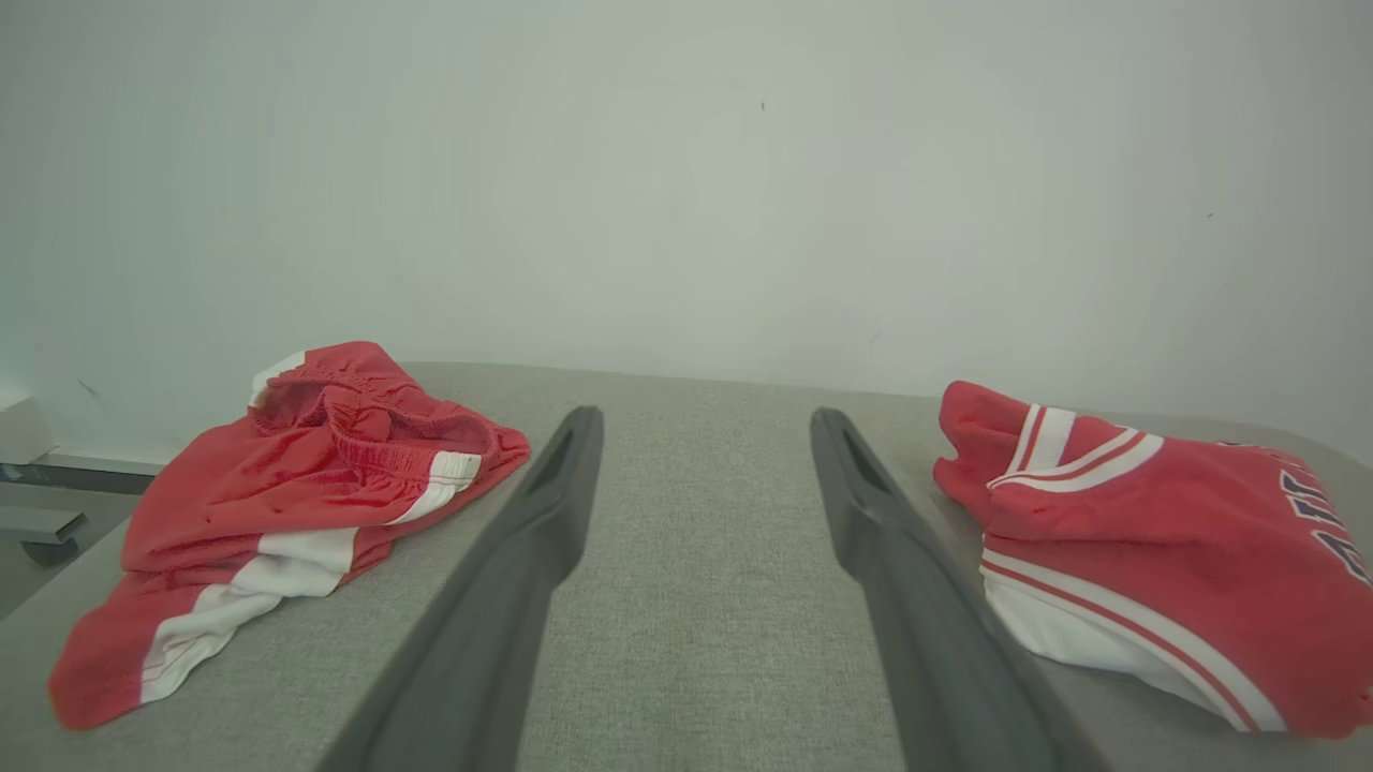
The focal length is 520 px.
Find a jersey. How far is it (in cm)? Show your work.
Location: (1157, 548)
Opposite edges: (1132, 675), (1184, 440)
Apparent size = sqrt((1184 - 1132)^2 + (675 - 440)^2) = 241 px
True size: about 11.5 cm
Depth = focal length * true size / apparent size = 520 * 11.5 / 241 = 24.8 cm
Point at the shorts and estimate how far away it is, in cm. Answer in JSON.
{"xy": [299, 492], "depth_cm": 26.0}
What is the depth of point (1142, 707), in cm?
22.7
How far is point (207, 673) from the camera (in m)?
0.206
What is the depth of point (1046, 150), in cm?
57.7
